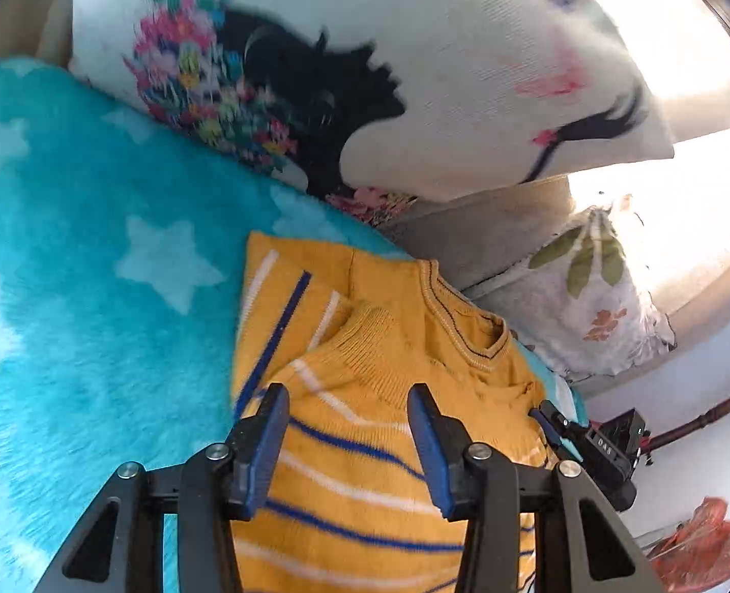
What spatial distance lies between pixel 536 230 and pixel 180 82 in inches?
13.08

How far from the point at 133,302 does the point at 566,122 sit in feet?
0.75

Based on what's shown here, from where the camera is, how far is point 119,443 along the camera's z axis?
0.281ft

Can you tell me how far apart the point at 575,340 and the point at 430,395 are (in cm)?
38.7

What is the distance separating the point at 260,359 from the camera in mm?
131

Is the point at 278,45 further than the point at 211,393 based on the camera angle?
No

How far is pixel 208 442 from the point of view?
0.11 metres

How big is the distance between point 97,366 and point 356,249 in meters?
0.17

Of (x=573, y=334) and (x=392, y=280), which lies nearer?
(x=392, y=280)

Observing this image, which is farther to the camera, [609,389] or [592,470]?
[609,389]

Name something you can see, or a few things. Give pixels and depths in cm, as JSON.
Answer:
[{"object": "striped yellow sweater", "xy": [351, 476], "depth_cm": 11.9}]

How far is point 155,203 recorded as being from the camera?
0.457ft

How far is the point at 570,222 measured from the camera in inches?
10.22

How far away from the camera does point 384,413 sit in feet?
0.49

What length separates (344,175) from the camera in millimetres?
186

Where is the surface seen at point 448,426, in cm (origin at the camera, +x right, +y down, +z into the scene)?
(2.6, 4.0, 8.8)

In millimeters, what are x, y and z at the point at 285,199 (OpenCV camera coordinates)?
(-54, -67, 204)

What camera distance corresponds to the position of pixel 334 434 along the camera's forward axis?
0.13 m
